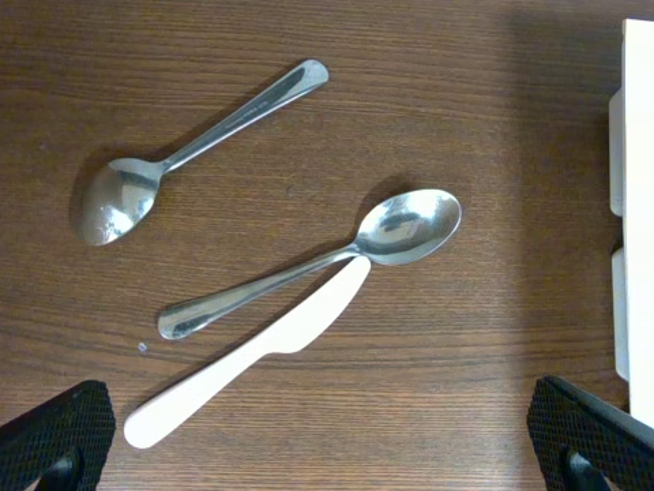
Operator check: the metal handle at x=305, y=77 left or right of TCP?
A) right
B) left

B

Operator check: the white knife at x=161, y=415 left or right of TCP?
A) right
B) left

B

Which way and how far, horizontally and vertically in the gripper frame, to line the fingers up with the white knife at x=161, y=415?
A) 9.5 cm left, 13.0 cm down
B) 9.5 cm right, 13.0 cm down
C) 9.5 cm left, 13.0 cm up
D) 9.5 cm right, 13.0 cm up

A

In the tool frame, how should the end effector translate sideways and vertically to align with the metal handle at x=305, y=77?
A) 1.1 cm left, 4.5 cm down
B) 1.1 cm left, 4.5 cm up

B

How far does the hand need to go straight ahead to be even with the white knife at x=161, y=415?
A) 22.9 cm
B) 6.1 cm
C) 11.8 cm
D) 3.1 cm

C

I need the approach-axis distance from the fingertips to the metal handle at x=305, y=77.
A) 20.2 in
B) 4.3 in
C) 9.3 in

C

